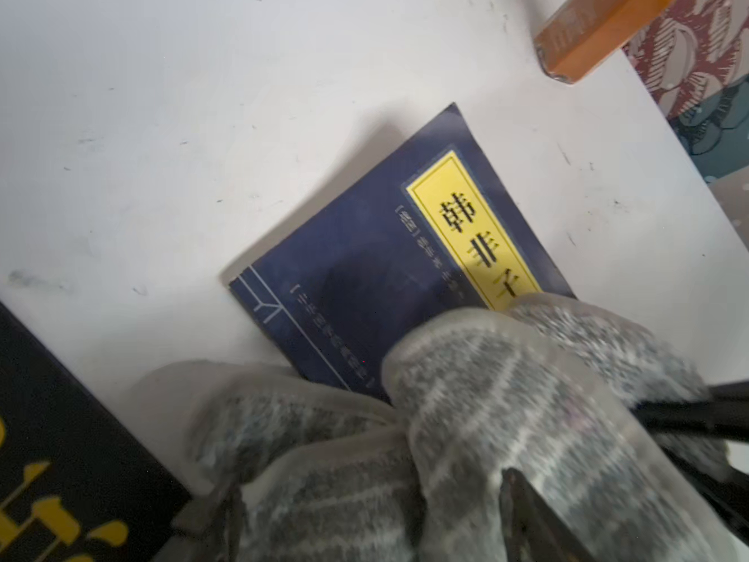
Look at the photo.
In the wrist camera image, what side-to-side and up-down translation aligns the tool tip with the yellow title label at (449, 200) (mm)?
right by 39 mm / up by 37 mm
Give the fingertip-relative position of the book at (420, 244), gripper frame. (in mm)
right by 24 mm / up by 21 mm / forward by 100 mm
Determine if the end effector, advanced 50 mm along its pointing direction, would still be short of the yellow title label at (449, 200).
yes
How much does the wrist need to advance for the fingertips to be even with the grey fuzzy cloth at (371, 484) (mm)?
around 13 mm
